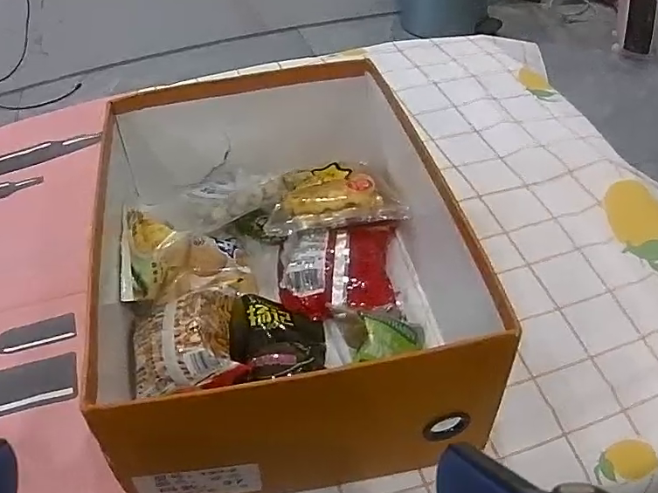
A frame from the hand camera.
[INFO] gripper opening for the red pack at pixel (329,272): 7.4 cm
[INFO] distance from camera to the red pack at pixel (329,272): 44.4 cm
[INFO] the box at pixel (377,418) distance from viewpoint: 31.9 cm
